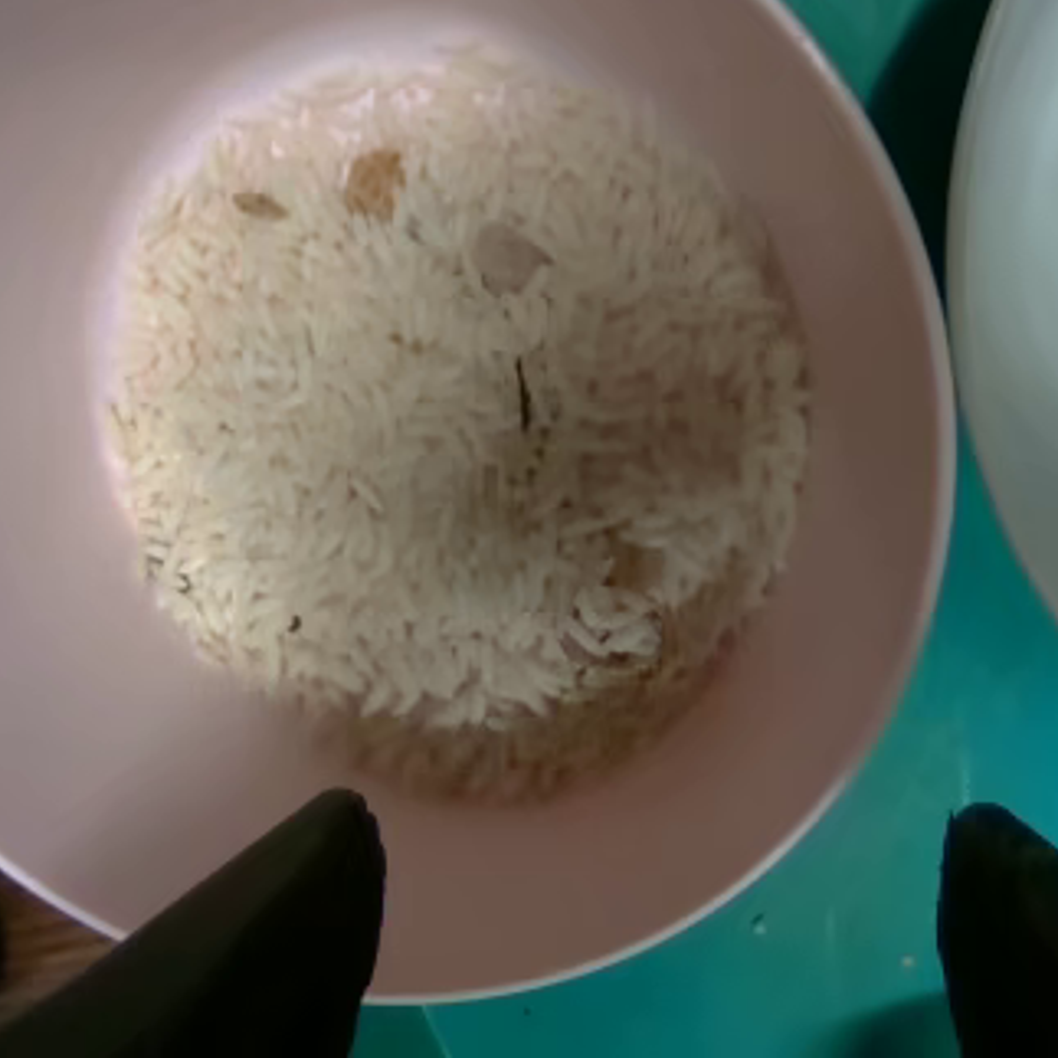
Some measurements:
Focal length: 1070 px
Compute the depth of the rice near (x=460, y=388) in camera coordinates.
About 0.130 metres.
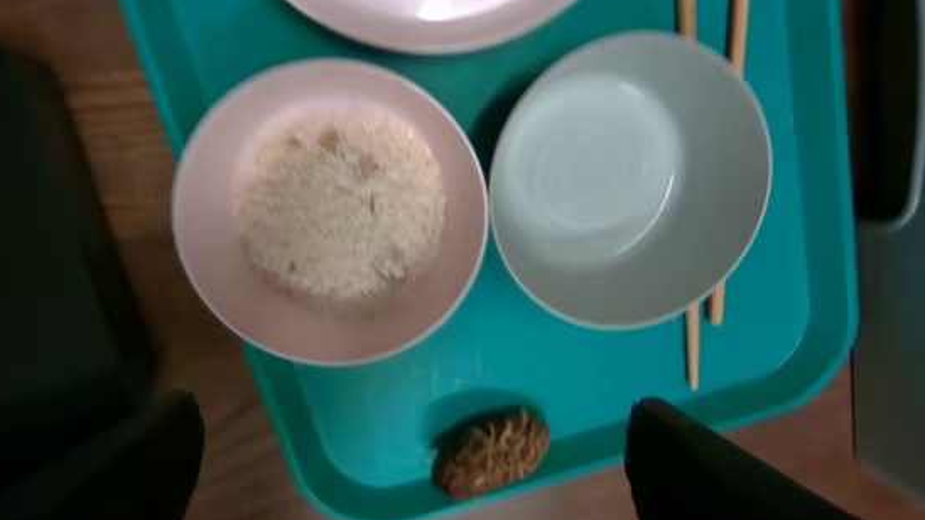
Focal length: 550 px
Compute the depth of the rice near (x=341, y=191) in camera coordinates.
About 0.239 metres.
